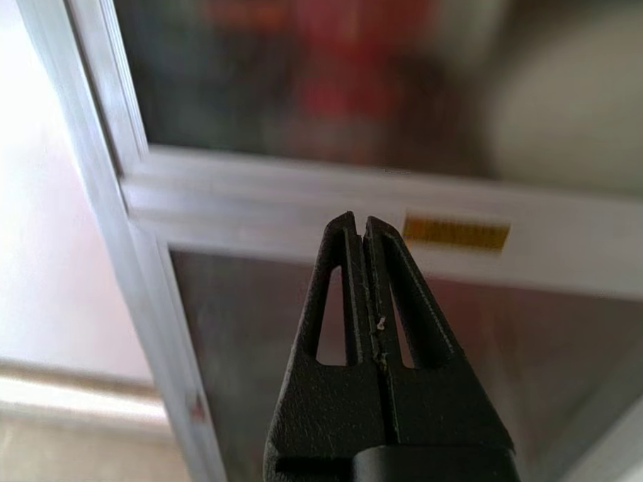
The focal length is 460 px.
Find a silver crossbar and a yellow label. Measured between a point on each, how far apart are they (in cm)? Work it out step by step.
Silver crossbar: pixel (292, 199), depth ≈ 40.7 cm
Yellow label: pixel (456, 233), depth ≈ 40.6 cm
Gap in the image plane ≈ 14.7 cm
Depth gap = 40.7 − 40.6 = 0.1 cm
Straight-line distance = √(gap in the image plane² + depth gap²) = √(14.7² + 0.1²) = 14.7 cm
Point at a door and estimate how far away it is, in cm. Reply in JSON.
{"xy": [306, 71], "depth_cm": 33.7}
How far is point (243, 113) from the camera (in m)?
0.365
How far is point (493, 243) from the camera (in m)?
0.406
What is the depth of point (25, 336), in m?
1.017
